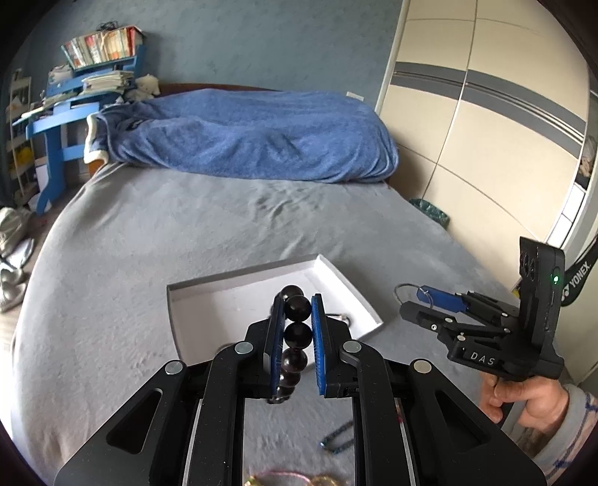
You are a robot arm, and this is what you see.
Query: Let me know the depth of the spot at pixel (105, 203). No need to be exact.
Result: ~457mm
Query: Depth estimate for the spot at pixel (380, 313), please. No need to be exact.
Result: ~399mm
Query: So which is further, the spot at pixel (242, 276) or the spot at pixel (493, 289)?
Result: The spot at pixel (493, 289)
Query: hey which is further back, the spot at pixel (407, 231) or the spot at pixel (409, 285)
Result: The spot at pixel (407, 231)
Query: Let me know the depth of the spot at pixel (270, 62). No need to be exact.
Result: ~1214mm
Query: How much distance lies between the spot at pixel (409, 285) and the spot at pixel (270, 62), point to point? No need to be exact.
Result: ~1614mm
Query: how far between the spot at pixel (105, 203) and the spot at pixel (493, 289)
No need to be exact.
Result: ~1164mm
